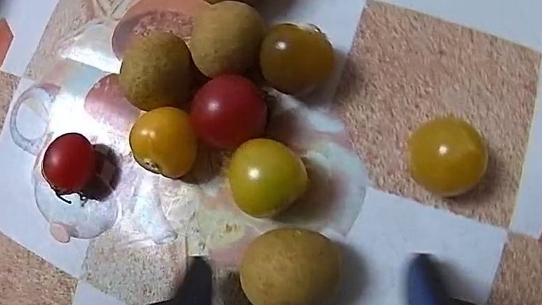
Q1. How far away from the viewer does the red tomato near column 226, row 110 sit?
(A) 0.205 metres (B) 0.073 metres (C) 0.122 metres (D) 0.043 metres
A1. C

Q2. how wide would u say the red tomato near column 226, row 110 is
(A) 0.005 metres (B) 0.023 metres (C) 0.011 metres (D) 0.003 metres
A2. B

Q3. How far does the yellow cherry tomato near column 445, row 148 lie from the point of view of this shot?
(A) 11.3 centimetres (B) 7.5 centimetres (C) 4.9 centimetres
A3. A

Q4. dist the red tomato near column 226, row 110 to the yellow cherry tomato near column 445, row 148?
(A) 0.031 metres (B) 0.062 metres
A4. B

